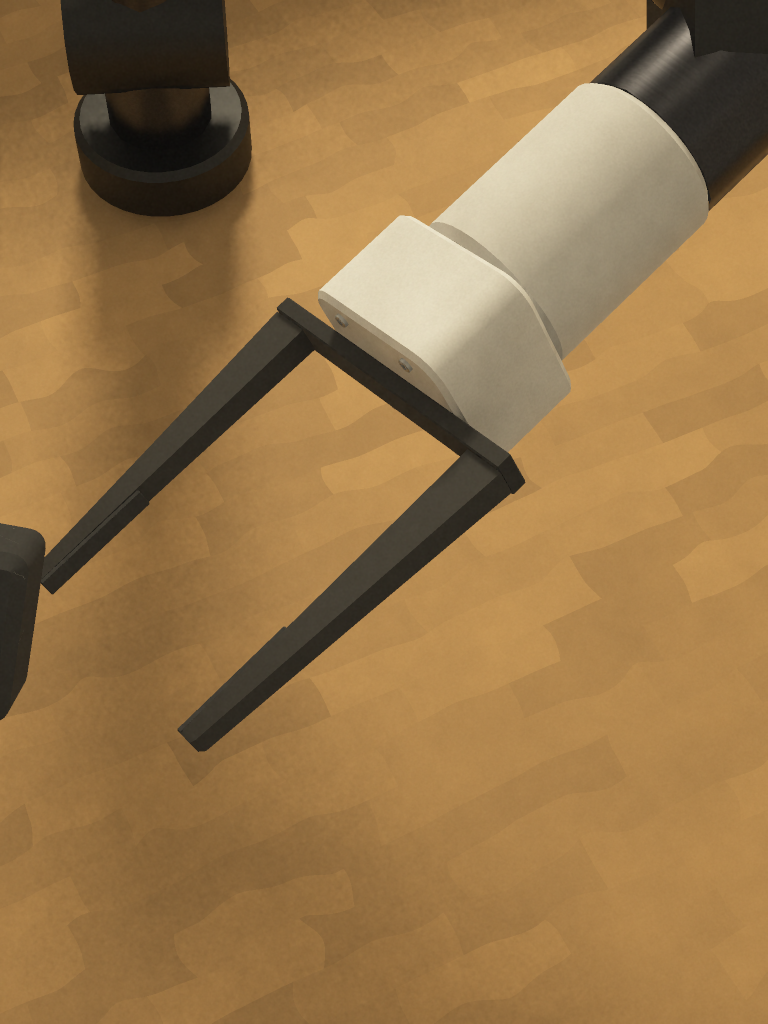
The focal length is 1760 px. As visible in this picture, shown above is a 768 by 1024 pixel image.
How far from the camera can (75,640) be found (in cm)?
84.7

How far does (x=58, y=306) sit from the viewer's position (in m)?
0.959

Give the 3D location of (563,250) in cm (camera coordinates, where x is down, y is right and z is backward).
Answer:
(-8.1, 5.6, -54.7)

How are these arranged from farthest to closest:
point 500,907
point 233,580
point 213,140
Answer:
point 213,140
point 233,580
point 500,907

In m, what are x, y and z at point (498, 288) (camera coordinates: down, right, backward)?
(-0.068, 0.035, -0.535)

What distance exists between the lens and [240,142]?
98.4 cm

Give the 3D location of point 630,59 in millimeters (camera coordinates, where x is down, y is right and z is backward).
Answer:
(-147, 80, -571)

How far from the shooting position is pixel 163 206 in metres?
0.983

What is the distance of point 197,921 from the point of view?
0.771 m

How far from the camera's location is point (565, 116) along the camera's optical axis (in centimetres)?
56.4

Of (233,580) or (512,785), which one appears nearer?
(512,785)

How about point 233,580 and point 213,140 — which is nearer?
point 233,580

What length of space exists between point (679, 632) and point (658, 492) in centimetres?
8.1

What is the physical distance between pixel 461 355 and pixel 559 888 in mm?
332

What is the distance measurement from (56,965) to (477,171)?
1.660 feet

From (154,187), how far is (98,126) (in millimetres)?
52

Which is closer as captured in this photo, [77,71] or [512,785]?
[512,785]

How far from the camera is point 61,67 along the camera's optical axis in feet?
3.479

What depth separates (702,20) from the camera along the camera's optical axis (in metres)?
0.558

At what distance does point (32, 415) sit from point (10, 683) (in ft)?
1.437

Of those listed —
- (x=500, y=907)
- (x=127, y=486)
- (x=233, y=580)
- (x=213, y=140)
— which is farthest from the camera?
(x=213, y=140)

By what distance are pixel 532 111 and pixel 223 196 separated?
0.193 meters

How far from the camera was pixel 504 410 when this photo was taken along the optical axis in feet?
1.815
